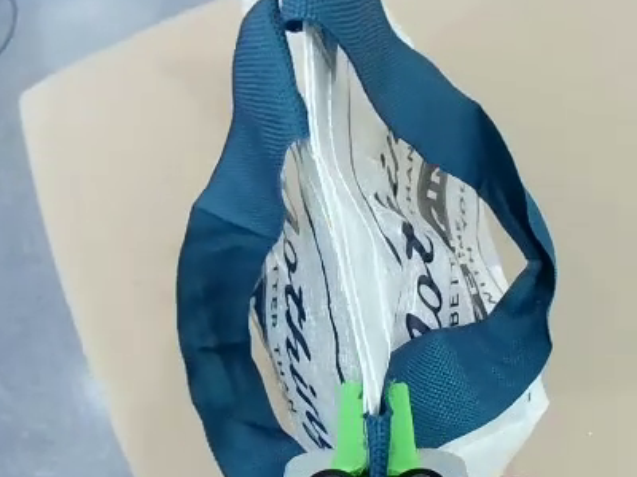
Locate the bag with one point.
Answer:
[413, 255]

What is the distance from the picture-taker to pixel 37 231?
1355 mm

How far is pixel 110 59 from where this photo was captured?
503mm

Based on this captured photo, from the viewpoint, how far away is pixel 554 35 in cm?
46.8

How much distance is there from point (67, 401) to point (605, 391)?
129.5 cm

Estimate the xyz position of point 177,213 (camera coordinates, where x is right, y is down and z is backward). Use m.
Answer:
(-0.123, -0.022, -0.493)

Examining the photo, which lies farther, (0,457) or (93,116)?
(0,457)

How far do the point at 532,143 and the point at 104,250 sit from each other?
387mm

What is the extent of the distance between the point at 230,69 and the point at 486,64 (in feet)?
0.735

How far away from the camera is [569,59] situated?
1.529 feet

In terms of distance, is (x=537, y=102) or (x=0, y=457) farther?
(x=0, y=457)

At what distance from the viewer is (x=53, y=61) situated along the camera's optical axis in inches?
52.90

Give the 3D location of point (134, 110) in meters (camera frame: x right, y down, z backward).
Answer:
(-0.168, -0.117, -0.501)

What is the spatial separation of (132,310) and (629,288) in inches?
17.36

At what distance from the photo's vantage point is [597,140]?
461 mm

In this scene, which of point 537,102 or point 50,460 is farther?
point 50,460

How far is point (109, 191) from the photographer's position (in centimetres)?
49.9

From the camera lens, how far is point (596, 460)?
1.491 feet
